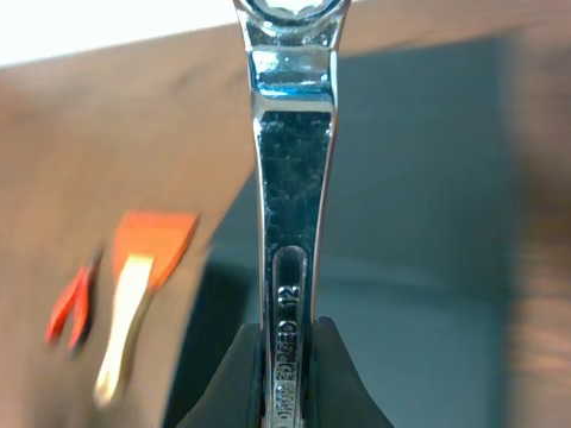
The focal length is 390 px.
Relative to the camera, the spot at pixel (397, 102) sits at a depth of 36.0 cm.
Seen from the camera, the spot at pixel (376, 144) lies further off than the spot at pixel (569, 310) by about 8.9 cm.
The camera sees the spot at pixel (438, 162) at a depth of 32.6 cm.
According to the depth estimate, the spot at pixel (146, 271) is 37.8 cm from the camera.
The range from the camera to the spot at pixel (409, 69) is 36.8 cm.
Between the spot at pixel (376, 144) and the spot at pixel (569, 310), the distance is 18.6 cm.
